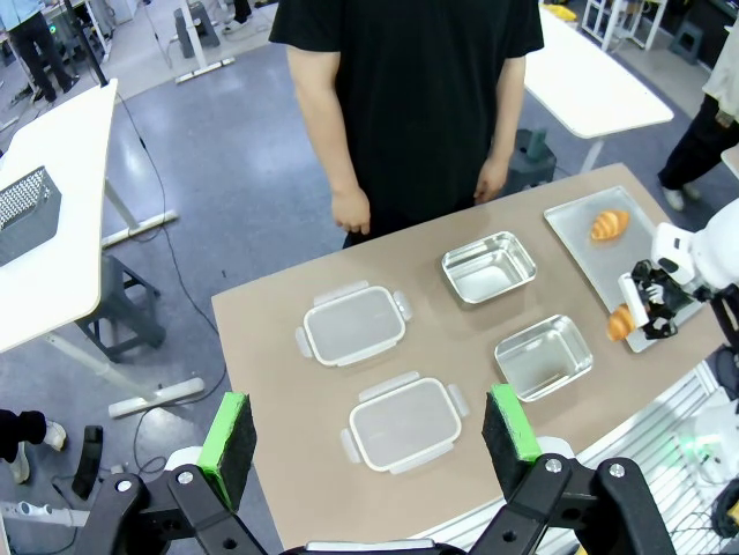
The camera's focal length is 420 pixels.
Exceeds 4.2 inches in width: the plastic lids? Answer yes or no.
Yes.
Need depth of the plastic lids from the camera. (Unit: inches) Answer in a sentence.
I'd estimate 32.7 inches.
